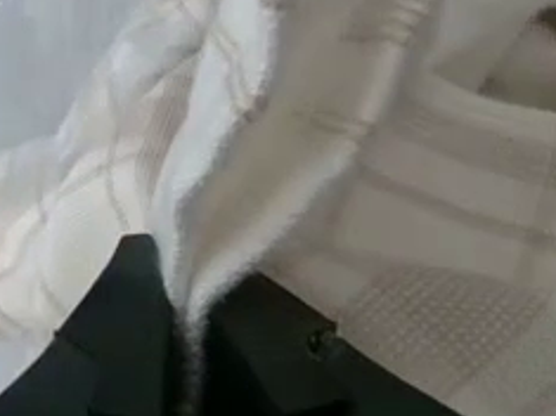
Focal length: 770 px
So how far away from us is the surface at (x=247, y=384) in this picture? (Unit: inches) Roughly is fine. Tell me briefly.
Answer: From the lens, the surface at (x=247, y=384) is about 3 in away.
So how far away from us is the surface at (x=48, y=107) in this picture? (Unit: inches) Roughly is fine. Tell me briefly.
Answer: From the lens, the surface at (x=48, y=107) is about 15 in away.
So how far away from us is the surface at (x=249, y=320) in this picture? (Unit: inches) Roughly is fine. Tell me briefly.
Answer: From the lens, the surface at (x=249, y=320) is about 3 in away.
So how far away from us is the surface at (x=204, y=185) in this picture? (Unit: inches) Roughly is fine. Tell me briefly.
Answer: From the lens, the surface at (x=204, y=185) is about 4 in away.
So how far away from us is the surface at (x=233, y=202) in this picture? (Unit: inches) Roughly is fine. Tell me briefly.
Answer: From the lens, the surface at (x=233, y=202) is about 4 in away.
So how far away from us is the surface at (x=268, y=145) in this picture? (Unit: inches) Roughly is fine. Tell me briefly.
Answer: From the lens, the surface at (x=268, y=145) is about 4 in away.
